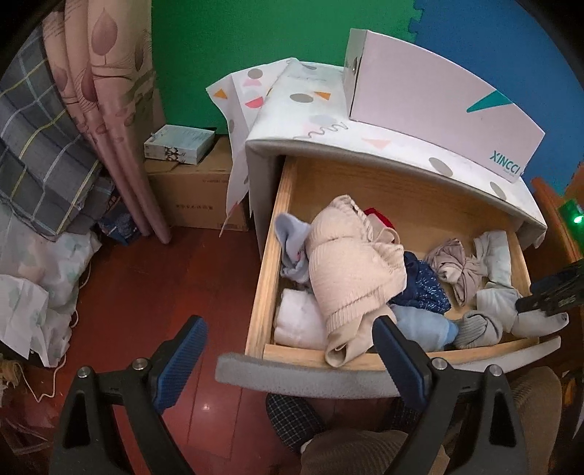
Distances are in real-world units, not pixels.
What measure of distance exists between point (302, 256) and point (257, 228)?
0.115m

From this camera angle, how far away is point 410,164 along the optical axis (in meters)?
0.182

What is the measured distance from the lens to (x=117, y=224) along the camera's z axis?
577 mm

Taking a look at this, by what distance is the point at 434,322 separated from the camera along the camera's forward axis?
188mm

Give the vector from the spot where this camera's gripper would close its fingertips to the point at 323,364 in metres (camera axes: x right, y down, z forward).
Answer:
(0.027, 0.051, 0.023)

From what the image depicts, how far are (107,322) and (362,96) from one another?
2.675 ft

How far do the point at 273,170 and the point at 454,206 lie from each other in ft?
1.178

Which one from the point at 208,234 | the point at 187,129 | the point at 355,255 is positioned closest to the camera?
the point at 355,255

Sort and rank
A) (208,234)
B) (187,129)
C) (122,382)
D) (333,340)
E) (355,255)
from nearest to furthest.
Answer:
1. (122,382)
2. (333,340)
3. (355,255)
4. (187,129)
5. (208,234)

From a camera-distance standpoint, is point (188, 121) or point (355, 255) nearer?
point (355, 255)

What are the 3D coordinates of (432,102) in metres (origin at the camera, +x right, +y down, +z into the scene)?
(0.158, -0.164, 0.167)

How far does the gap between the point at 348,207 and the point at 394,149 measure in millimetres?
80

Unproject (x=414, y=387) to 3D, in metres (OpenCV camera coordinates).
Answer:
(0.044, 0.048, 0.059)

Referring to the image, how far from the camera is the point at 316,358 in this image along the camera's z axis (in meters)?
0.156

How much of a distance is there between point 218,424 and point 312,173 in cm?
58.7

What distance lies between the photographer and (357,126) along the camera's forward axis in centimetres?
21.1

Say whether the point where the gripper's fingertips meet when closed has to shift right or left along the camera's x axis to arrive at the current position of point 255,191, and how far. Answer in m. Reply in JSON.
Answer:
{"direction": "left", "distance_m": 0.038}

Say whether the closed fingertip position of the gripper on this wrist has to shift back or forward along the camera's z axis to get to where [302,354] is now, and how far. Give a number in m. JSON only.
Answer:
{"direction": "forward", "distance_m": 0.027}

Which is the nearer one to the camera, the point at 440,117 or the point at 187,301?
the point at 440,117

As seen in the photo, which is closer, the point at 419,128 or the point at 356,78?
the point at 356,78

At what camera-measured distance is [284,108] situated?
223 millimetres

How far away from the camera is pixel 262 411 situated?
0.430 meters

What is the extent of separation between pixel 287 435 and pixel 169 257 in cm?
58.5

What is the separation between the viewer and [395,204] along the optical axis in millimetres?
340

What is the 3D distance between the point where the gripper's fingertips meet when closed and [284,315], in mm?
75

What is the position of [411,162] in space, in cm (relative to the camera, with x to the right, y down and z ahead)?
(12.1, -8.7, 18.4)

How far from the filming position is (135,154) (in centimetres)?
35.3
